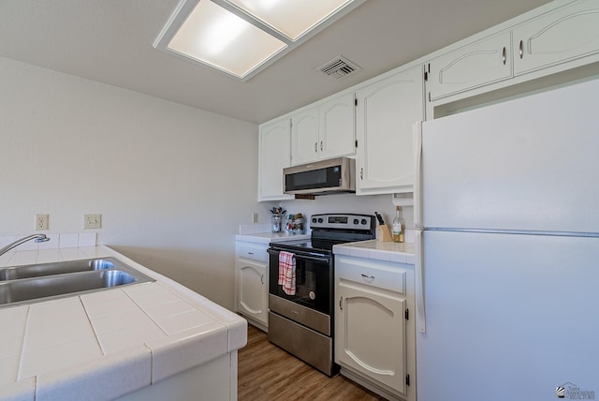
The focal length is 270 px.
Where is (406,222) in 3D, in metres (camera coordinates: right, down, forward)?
(0.82, 0.17, 2.06)

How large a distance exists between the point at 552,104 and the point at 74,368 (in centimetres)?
153

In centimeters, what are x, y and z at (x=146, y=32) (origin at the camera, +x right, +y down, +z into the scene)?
(-83, -91, 146)

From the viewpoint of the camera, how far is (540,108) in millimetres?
1000

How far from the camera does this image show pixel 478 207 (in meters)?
1.11

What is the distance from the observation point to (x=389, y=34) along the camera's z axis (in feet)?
4.81

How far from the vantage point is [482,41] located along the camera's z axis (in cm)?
146

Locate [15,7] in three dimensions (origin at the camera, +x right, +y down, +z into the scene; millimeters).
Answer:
(-1365, -924, 1288)

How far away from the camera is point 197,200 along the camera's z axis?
253 centimetres

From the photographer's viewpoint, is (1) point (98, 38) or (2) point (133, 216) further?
(2) point (133, 216)

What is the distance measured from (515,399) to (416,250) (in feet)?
2.09

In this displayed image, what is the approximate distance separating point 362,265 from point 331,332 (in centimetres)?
54

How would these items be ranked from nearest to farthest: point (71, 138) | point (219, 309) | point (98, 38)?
point (219, 309), point (98, 38), point (71, 138)

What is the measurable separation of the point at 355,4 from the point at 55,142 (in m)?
2.11

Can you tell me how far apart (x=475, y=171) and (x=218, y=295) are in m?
2.42

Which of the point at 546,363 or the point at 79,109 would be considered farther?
the point at 79,109

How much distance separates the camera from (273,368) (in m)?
1.94

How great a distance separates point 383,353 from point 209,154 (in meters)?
2.20

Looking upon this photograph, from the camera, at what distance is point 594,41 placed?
116cm

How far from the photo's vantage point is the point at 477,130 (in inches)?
44.8

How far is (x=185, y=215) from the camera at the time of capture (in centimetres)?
245

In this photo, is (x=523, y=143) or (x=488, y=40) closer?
(x=523, y=143)

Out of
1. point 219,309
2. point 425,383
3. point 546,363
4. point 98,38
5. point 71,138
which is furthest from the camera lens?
point 71,138
